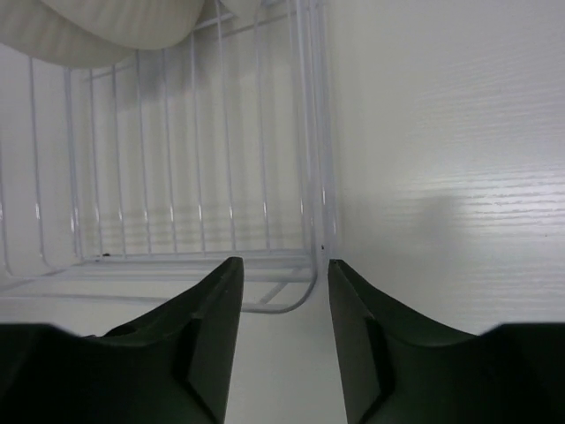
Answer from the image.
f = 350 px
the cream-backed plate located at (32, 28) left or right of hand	left
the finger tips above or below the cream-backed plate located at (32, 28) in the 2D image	below
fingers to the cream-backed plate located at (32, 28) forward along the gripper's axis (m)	0.147
